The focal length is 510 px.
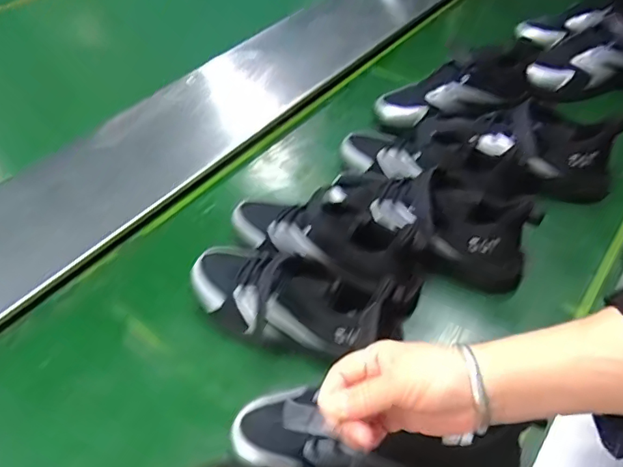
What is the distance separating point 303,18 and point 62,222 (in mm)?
656

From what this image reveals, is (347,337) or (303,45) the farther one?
(303,45)

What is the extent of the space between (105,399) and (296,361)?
0.700ft

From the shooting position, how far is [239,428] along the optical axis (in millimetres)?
471

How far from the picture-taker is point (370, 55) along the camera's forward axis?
3.401ft

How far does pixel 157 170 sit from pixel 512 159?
1.651ft

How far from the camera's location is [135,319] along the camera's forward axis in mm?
617

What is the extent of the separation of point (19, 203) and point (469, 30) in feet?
3.432

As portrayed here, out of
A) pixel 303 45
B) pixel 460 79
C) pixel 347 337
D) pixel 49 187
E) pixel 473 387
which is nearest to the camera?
pixel 473 387

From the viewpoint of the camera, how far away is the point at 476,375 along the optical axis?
31.0cm

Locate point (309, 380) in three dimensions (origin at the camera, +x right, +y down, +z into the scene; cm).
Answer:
(-0.2, 15.3, 52.5)

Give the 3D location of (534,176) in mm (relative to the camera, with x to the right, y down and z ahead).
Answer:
(306, -78, 686)

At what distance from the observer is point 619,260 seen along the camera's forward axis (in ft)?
2.070

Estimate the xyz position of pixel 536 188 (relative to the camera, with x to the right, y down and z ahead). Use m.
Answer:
(0.310, -0.061, 0.690)

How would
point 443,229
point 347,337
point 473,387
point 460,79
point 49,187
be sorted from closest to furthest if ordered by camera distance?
1. point 473,387
2. point 347,337
3. point 443,229
4. point 49,187
5. point 460,79

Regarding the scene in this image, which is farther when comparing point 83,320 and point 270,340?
point 83,320

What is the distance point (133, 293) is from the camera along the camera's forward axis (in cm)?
64.1

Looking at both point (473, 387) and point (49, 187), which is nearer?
point (473, 387)

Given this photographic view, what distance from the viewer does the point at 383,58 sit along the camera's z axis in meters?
1.039

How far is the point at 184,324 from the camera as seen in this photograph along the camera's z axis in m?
0.606

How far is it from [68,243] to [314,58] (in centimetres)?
68.2

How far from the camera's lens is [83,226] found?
688 millimetres

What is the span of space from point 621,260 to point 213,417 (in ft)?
1.728
